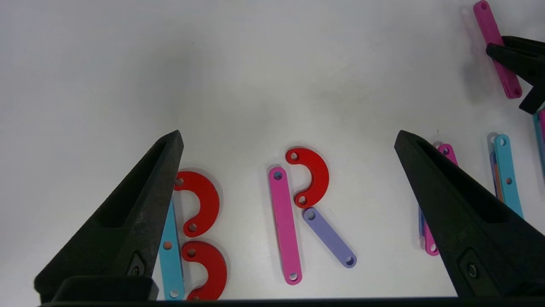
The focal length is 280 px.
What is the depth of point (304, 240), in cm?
31.4
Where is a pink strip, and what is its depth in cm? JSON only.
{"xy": [286, 237], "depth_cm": 30.3}
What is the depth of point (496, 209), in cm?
8.0
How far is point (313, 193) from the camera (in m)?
0.312
